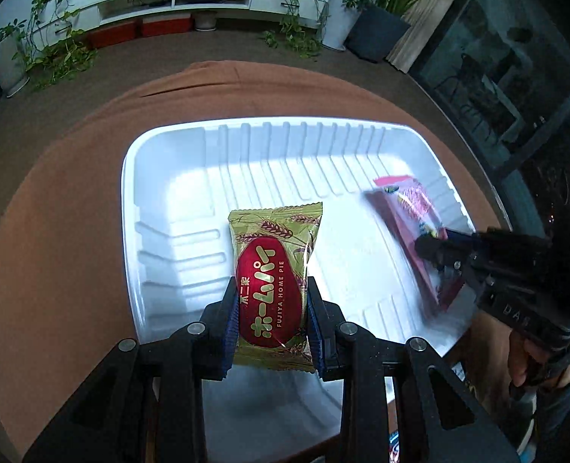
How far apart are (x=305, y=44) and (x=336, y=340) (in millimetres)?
1810

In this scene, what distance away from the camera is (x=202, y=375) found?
0.213 ft

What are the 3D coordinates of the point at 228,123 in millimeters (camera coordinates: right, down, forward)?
(-40, -78, 152)

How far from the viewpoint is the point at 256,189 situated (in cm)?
18.2

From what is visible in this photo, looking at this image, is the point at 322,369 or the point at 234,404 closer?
the point at 322,369

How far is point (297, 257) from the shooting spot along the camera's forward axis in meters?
0.11

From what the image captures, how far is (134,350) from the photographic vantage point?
0.06 meters

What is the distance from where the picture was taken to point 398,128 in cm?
22.1

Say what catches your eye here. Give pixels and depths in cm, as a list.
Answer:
- gold-and-red pie packet (274, 281): 10.6 cm
- white tray (127, 194): 11.2 cm
- gold Home Pie packet (274, 255): 10.9 cm

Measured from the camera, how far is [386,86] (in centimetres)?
146.8

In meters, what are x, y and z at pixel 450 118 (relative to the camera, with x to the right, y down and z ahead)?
(1.737, -1.134, 1.764)

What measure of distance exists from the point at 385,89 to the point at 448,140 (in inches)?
26.77

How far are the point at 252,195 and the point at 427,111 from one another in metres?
2.16

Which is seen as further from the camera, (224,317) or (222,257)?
(222,257)

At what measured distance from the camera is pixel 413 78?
182.6 centimetres

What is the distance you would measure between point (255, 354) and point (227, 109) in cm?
22.3

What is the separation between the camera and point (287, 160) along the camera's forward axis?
0.20 meters

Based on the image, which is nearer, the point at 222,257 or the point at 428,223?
the point at 222,257
